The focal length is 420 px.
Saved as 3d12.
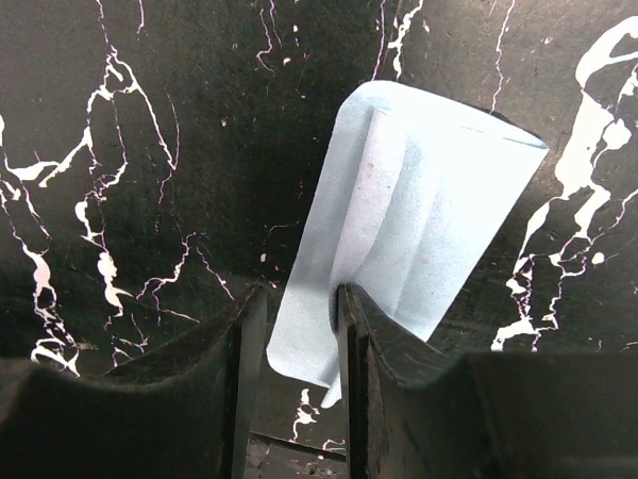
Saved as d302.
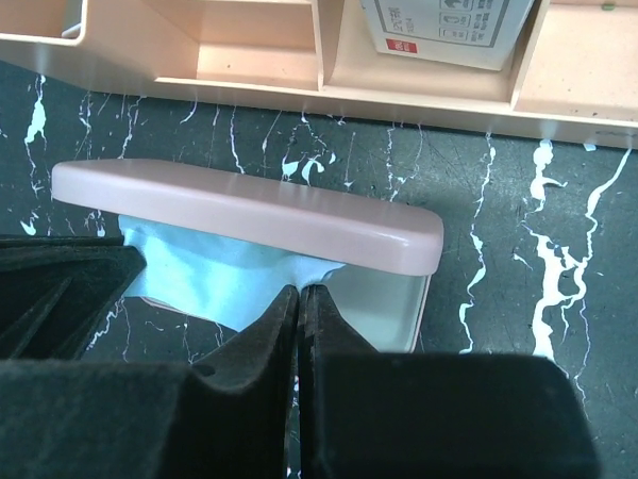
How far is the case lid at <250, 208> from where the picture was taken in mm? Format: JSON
{"result_mm": 146}
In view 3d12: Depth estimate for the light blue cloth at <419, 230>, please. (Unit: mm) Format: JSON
{"result_mm": 146}
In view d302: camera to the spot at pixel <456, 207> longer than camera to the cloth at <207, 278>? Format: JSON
{"result": true}
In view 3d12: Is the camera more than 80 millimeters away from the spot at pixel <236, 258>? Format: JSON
{"result": true}
